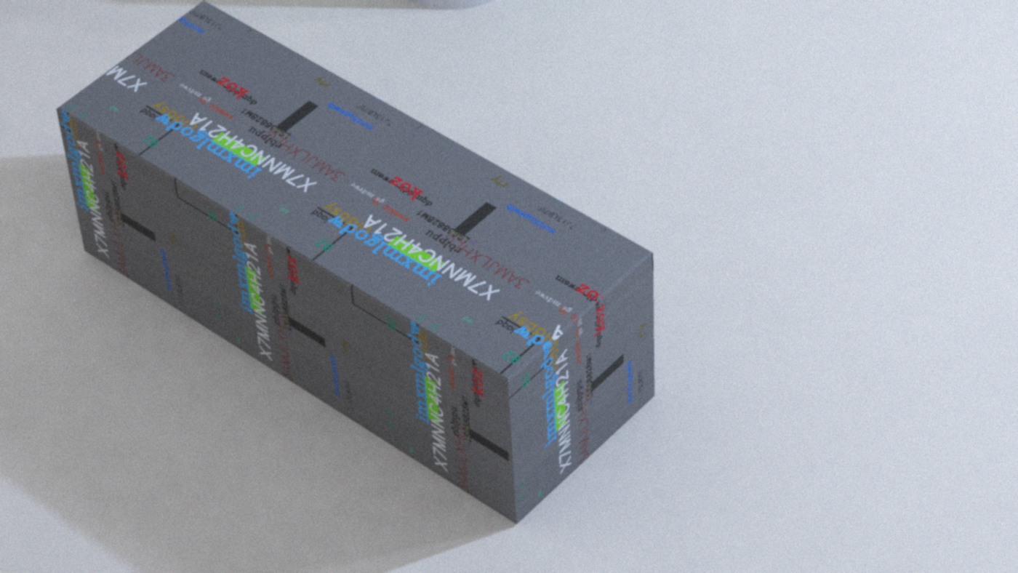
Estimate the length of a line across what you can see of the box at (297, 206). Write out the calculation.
Real size ≈ 22.3 cm
Edge pixels: (96, 79), (630, 417)
Size in pixels = √((630 − 96)² + (417 − 79)²) = 632 px
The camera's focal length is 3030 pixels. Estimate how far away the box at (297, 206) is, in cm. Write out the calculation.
Depth = focal length × real size ÷ size in pixels = 3030 × 22.3 ÷ 632 = 106.9 cm
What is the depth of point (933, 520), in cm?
100.7
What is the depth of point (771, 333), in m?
1.070
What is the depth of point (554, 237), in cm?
100.5
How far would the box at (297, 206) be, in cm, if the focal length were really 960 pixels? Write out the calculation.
Depth = focal length × real size ÷ size in pixels = 960 × 22.3 ÷ 632 = 33.9 cm
